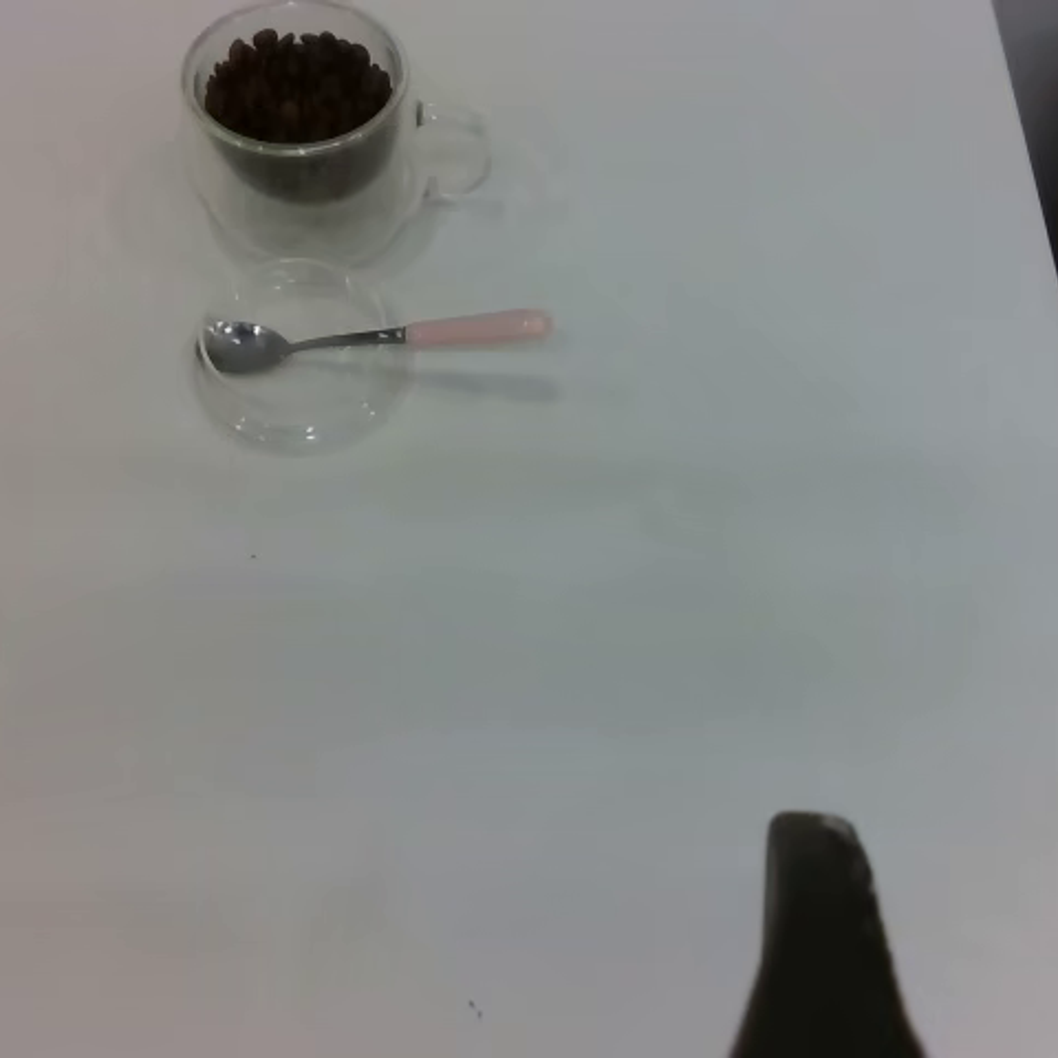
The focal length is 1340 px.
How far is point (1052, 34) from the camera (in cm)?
93.6
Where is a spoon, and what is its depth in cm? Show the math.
Pixel: (241, 347)
Edge pixels: (206, 348), (543, 335)
Size in the image = √((543 - 206)² + (348 - 335)²) = 337 px
True size ≈ 13.9 cm
Depth = focal length × true size / size in the image = 1340 × 13.9 / 337 = 55.3 cm
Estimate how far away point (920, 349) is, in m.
0.576
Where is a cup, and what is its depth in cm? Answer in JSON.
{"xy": [329, 199], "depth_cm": 55.6}
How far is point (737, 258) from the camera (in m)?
0.597
